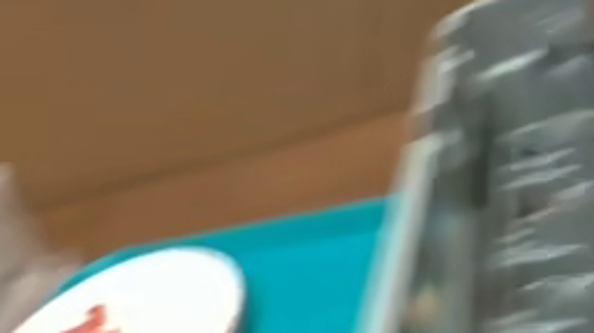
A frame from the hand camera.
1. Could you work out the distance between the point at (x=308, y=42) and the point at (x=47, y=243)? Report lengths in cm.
Approx. 30.3 centimeters.
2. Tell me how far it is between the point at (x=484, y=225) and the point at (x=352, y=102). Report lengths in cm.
Approx. 26.7 centimeters.
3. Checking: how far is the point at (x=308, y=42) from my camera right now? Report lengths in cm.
Approx. 62.3 centimeters.
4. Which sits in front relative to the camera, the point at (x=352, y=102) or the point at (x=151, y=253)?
The point at (x=151, y=253).
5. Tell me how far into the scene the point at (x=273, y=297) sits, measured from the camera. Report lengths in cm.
Approx. 46.0 centimeters.
